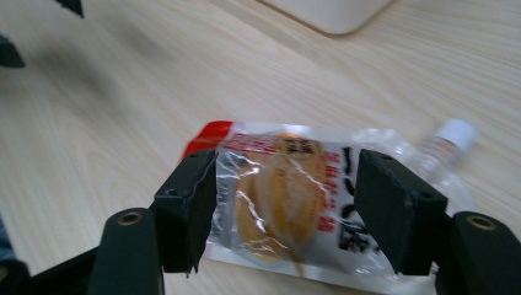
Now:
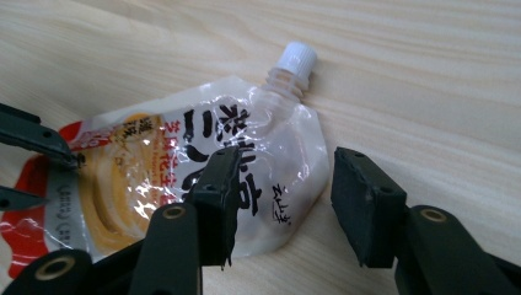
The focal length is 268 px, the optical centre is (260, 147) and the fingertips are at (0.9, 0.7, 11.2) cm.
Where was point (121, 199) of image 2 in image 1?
[278, 207]
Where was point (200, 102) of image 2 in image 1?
[357, 143]
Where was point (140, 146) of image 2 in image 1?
[303, 166]
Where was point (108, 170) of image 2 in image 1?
[268, 177]
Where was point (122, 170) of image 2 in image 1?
[282, 181]
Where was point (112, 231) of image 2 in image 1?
[264, 233]
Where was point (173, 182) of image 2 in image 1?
[332, 208]
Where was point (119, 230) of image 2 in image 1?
[271, 234]
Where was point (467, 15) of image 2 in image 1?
out of view
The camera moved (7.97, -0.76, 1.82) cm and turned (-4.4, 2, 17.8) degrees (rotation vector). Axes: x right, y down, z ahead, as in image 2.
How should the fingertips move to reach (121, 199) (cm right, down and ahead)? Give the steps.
Same point in image 1: (278, 207)
Lens distortion: small
Without the rotation = (278, 207) rotated by (4.4, -2, -17.8) degrees = (283, 179)
Shift in x = 283 - 121 = 162 px
Pixels from centre = 283 - 260 = 23 px
Depth = (focal length * move right - pixels from centre * move ahead) / shift = (268 * 7.97 - 23 * 1.82) / 162 = (2135.96 - 41.86) / 162 = 2094.1 / 162 = 12.9 cm
Right of the camera = (x - centre x) * depth / focal length = (121 - 260) * 12.9 / 268 = -6.7 cm
Down from the camera = (y - centre y) * depth / focal length = (199 - 147) * 12.9 / 268 = 2.5 cm
Offset = (right, down, depth) - fingertips = (-6.7, 2.5, 12.9) - (0.9, 0.7, 11.2) = (-7.6, 1.8, 1.7) cm
Between the fingers? no
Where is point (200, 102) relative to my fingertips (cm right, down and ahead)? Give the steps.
Same point in image 1: (357, 143)
Lens distortion: small
Without the rotation = (357, 143) rotated by (4.4, -2, -17.8) degrees = (338, 95)
Shift in x = 338 - 200 = 138 px
Pixels from centre = 338 - 260 = 78 px
Depth = (focal length * move right - pixels from centre * move ahead) / shift = (268 * 7.97 - 78 * 1.82) / 138 = (2135.96 - 141.96) / 138 = 1994 / 138 = 14.4 cm
Right of the camera = (x - centre x) * depth / focal length = (200 - 260) * 14.4 / 268 = -3.2 cm
Down from the camera = (y - centre y) * depth / focal length = (102 - 147) * 14.4 / 268 = -2.4 cm
Offset = (right, down, depth) - fingertips = (-3.2, -2.4, 14.4) - (0.9, 0.7, 11.2) = (-4.1, -3.1, 3.2) cm
Between the fingers? no
